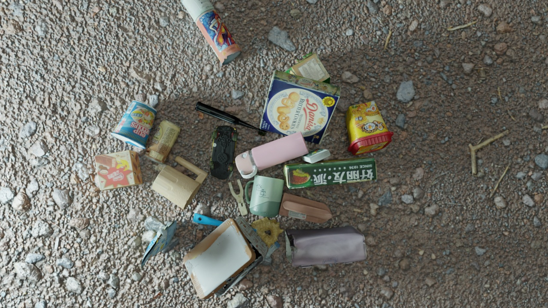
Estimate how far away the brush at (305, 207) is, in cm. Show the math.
Edge pixels: (280, 204), (332, 215)
Actual size parallel to the image plane ≈ 14.6 cm
Size in the image = sqrt((332 - 280)^2 + (215 - 204)^2) = 53 px
Focal length ≈ 390 px
Depth = focal length * actual size / size in the image = 390 * 14.6 / 53 = 107.4 cm
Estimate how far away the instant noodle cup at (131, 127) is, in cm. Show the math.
Edge pixels: (145, 104), (127, 143)
Actual size parallel to the image plane ≈ 11.9 cm
Size in the image = sqrt((145 - 127)^2 + (143 - 104)^2) = 43 px
Depth = focal length * actual size / size in the image = 390 * 11.9 / 43 = 107.9 cm
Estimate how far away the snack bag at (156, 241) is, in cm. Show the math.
Edge pixels: (176, 221), (141, 267)
Actual size parallel to the image plane ≈ 14.7 cm
Size in the image = sqrt((176 - 141)^2 + (267 - 221)^2) = 58 px
Depth = focal length * actual size / size in the image = 390 * 14.7 / 58 = 98.8 cm
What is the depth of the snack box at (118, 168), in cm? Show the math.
Edge pixels: (96, 174), (140, 167)
Actual size parallel to the image plane ≈ 12.0 cm
Size in the image = sqrt((140 - 96)^2 + (174 - 167)^2) = 45 px
Depth = focal length * actual size / size in the image = 390 * 12.0 / 45 = 104.0 cm
